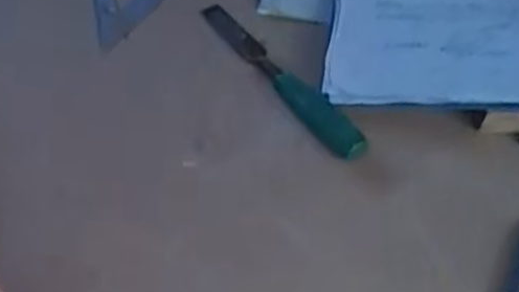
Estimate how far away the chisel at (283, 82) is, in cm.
73.4
